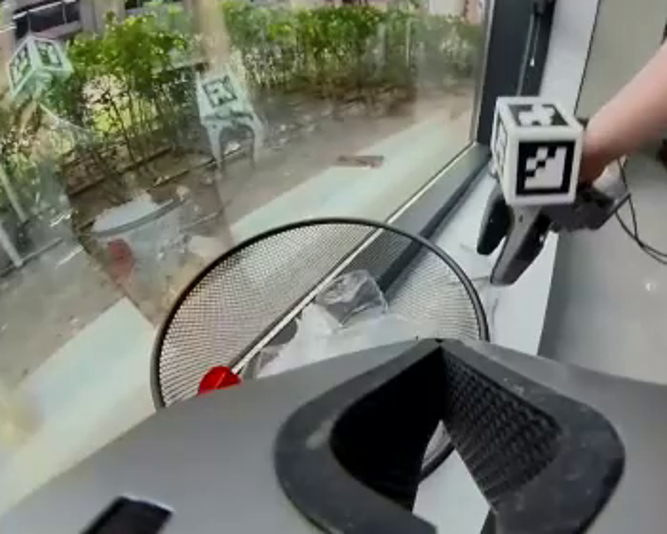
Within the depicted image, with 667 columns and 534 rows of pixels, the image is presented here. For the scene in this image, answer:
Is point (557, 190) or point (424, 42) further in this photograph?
point (424, 42)

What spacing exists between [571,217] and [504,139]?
0.10 metres

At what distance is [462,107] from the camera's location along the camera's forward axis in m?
0.64

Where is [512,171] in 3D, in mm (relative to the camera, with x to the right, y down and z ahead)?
(140, -74, 189)

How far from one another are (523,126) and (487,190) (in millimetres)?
500

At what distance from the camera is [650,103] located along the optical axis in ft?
0.37

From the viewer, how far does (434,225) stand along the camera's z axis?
0.55 m

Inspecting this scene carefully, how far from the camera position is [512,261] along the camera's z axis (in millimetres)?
267

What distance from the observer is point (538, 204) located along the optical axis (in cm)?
19.8

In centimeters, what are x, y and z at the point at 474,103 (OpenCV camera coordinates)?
(37.6, -45.9, 65.0)

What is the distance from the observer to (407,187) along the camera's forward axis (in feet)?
1.99

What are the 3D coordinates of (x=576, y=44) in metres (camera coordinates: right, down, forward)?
(1.058, -1.012, 0.734)

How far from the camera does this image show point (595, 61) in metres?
0.73

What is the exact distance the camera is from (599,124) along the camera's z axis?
162 mm

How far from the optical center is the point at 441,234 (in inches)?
21.90

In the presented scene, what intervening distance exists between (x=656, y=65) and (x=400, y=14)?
44.4cm

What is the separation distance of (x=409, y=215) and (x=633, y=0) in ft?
4.94

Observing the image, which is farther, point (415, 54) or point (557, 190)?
point (415, 54)

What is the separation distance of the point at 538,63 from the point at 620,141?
4.430ft

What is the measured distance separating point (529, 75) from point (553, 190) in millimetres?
1392
